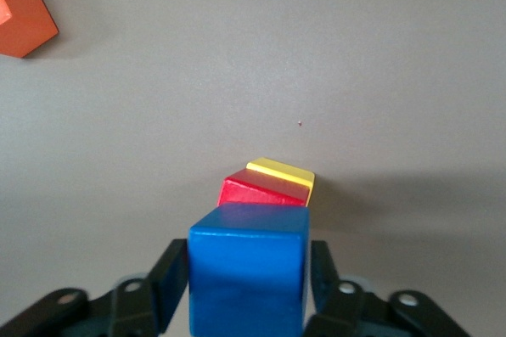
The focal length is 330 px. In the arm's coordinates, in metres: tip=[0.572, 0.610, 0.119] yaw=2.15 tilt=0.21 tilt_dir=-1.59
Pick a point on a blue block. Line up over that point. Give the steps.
Blue block: pixel (248, 272)
Spot straight below the gripper: (252, 257)
Gap right in the image ≈ 0.005 m
Gap up in the image ≈ 0.004 m
Image right, in the arm's axes = (cos(yaw), sin(yaw)) = (cos(2.15), sin(2.15)) = (-0.547, 0.837)
Image up, in the arm's axes = (-sin(yaw), cos(yaw)) = (-0.837, -0.547)
Move = gap right × image right + gap up × image up = 0.005 × (-0.547, 0.837) + 0.004 × (-0.837, -0.547) = (-0.006, 0.002) m
Goal = tip + move = (0.572, 0.610) + (-0.006, 0.002) = (0.566, 0.612) m
Distance to move = √((-0.006)² + 0.002²) = 0.006 m
Lined up before the move (within 0.02 m)? 0.006 < 0.02, so yes
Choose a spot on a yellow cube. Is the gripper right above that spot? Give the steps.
Yellow cube: pixel (280, 171)
Spot straight below the gripper: (252, 257)
Gap right in the image ≈ 0.002 m
Gap up in the image ≈ 0.034 m
Image right, in the arm's axes = (cos(yaw), sin(yaw)) = (cos(2.15), sin(2.15)) = (-0.547, 0.837)
Image up, in the arm's axes = (-sin(yaw), cos(yaw)) = (-0.837, -0.547)
Move = gap right × image right + gap up × image up = 0.002 × (-0.547, 0.837) + 0.034 × (-0.837, -0.547) = (-0.030, -0.017) m
Goal = tip + move = (0.572, 0.610) + (-0.030, -0.017) = (0.542, 0.593) m
Distance to move = √((-0.030)² + (-0.017)²) = 0.034 m
Lined up (within 0.02 m)? 0.034 ≥ 0.02, so no
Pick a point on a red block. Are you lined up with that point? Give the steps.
Red block: pixel (259, 189)
Spot straight below the gripper: (252, 257)
Gap right in the image ≈ -0.002 m
Gap up in the image ≈ 0.030 m
Image right, in the arm's axes = (cos(yaw), sin(yaw)) = (cos(2.15), sin(2.15)) = (-0.547, 0.837)
Image up, in the arm's axes = (-sin(yaw), cos(yaw)) = (-0.837, -0.547)
Move = gap right × image right + gap up × image up = -0.002 × (-0.547, 0.837) + 0.030 × (-0.837, -0.547) = (-0.024, -0.018) m
Goal = tip + move = (0.572, 0.610) + (-0.024, -0.018) = (0.548, 0.592) m
Distance to move = √((-0.024)² + (-0.018)²) = 0.030 m
Lined up (within 0.02 m)? 0.030 ≥ 0.02, so no
